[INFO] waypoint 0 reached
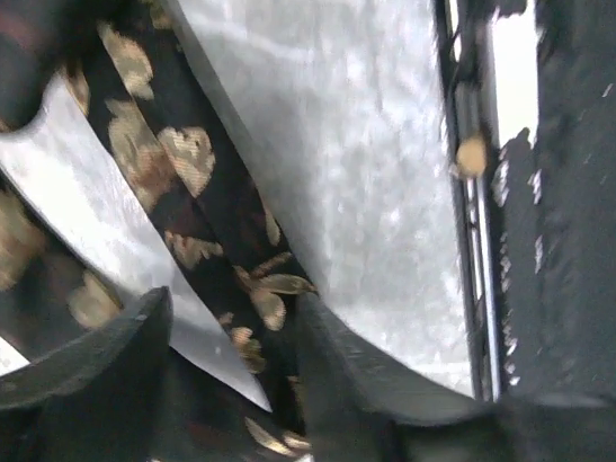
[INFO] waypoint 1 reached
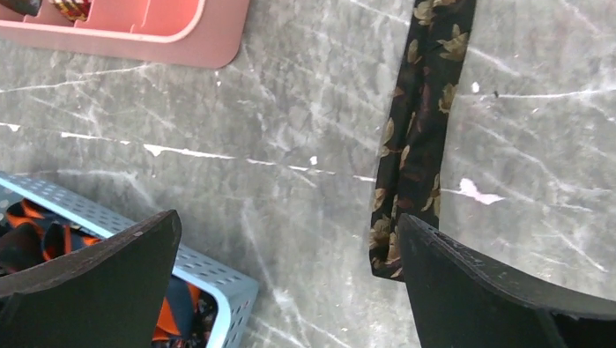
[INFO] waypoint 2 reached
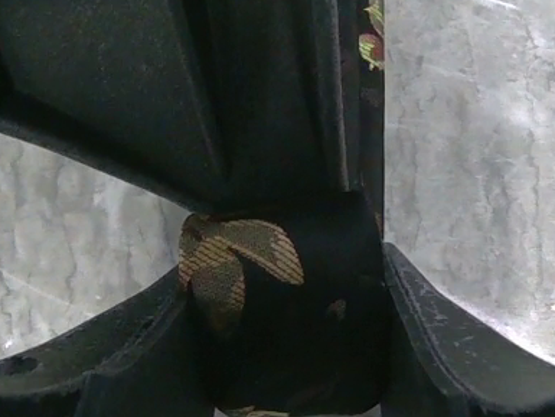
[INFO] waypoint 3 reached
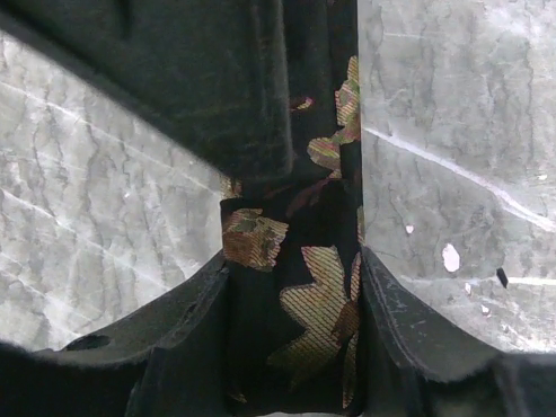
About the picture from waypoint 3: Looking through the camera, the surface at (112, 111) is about 174 mm away.
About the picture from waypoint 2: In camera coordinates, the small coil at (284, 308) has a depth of 109 mm.
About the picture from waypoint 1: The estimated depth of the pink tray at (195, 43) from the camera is 301 mm.
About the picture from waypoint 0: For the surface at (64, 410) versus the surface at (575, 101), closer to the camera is the surface at (64, 410).
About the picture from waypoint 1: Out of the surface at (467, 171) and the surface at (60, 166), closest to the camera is the surface at (467, 171).
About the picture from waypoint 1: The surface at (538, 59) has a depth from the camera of 293 mm.
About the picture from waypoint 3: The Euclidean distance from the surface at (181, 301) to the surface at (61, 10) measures 56 mm.
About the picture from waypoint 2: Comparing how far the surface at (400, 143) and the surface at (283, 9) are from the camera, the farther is the surface at (400, 143).
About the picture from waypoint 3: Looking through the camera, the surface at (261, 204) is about 125 mm away.
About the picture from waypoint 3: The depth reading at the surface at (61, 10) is 67 mm.
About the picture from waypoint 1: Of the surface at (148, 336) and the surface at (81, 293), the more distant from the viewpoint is the surface at (148, 336).
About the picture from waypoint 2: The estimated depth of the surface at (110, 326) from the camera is 94 mm.
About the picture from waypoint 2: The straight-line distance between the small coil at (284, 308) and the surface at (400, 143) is 66 mm.
